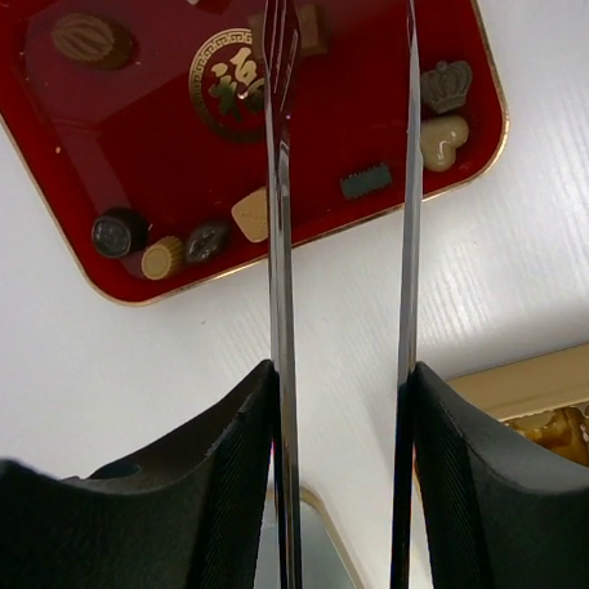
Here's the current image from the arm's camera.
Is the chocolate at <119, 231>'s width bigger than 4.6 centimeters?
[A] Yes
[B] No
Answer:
[B] No
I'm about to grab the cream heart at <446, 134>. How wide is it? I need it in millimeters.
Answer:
22 millimeters
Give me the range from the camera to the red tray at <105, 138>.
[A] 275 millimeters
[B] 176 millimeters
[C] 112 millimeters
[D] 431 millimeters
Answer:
[A] 275 millimeters
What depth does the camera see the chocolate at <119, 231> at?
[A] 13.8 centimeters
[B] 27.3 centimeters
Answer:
[B] 27.3 centimeters
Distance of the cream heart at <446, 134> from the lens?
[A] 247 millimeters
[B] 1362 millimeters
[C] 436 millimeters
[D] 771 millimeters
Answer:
[A] 247 millimeters
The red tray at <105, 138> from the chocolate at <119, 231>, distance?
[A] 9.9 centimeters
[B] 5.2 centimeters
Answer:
[B] 5.2 centimeters
